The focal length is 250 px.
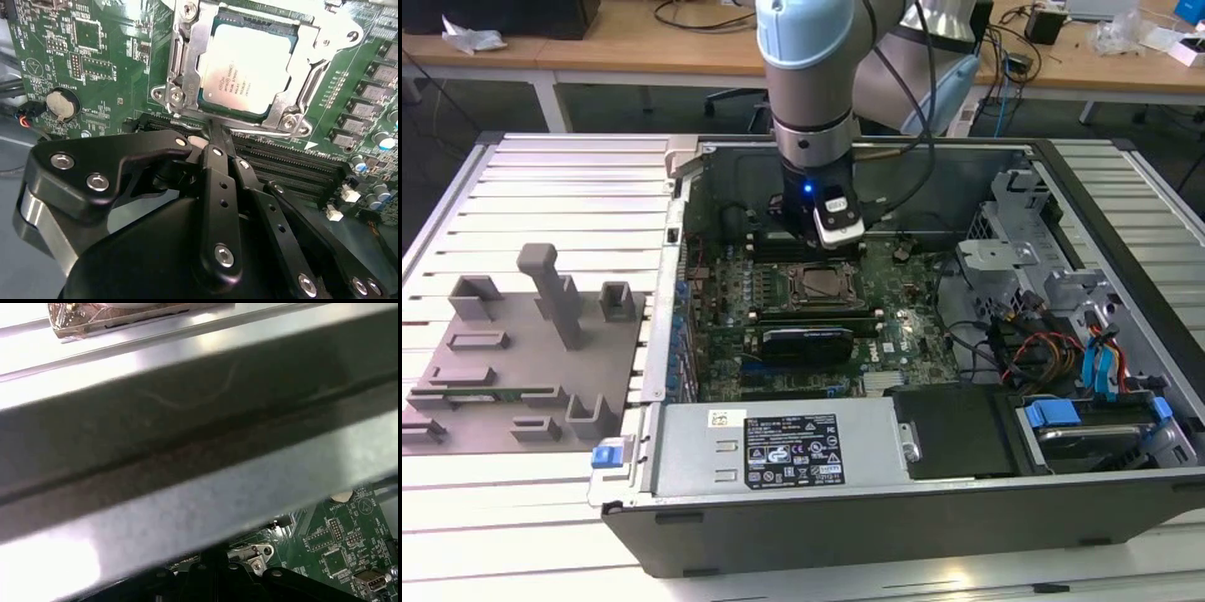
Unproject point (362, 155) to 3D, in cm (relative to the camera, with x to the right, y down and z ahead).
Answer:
(10.8, 0.5, 15.9)

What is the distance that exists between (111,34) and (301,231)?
0.14m

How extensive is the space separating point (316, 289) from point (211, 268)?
3.2 centimetres

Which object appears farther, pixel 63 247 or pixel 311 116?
pixel 311 116

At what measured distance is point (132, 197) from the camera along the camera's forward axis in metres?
0.10

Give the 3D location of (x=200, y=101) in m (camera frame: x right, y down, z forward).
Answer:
(0.002, -0.029, 0.150)

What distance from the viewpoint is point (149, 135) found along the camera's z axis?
4.09 inches

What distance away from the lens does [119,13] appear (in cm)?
13.4

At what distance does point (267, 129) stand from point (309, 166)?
43 millimetres

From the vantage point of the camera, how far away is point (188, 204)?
8.6 cm

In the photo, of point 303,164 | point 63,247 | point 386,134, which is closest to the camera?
point 63,247

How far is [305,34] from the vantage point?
0.12 m

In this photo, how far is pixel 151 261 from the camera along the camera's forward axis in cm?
6.1

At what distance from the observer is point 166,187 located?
0.11 metres

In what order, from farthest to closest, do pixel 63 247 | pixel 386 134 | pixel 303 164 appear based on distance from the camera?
pixel 303 164 → pixel 386 134 → pixel 63 247

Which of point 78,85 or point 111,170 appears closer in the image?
point 111,170

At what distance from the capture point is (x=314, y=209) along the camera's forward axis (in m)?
0.19

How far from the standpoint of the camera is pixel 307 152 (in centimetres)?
16.5

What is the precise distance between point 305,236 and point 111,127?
14.3 cm

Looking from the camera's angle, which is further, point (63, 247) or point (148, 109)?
point (148, 109)

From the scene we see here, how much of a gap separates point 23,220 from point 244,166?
9.3 cm

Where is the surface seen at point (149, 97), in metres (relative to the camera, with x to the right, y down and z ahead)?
(-0.032, -0.033, 0.161)

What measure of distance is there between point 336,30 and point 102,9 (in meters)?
0.12
